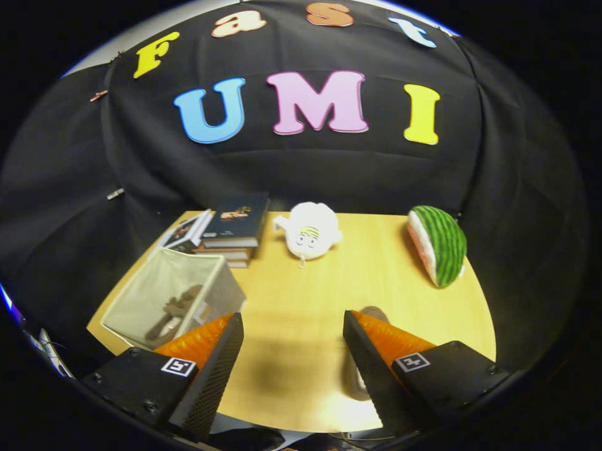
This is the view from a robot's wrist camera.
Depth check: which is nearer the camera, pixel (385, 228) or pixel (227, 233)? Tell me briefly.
That's pixel (227, 233).
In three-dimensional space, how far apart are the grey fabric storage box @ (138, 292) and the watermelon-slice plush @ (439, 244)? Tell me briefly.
Somewhere around 71.3 centimeters.
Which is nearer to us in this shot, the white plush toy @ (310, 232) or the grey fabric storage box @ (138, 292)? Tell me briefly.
the grey fabric storage box
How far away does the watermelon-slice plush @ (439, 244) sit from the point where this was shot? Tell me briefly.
It's about 42.6 centimeters away.
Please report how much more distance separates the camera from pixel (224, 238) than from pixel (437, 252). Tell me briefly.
About 8.6 centimeters further away.
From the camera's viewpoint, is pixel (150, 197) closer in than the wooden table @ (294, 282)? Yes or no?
no
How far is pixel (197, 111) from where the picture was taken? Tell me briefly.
64.0 centimeters, roughly.
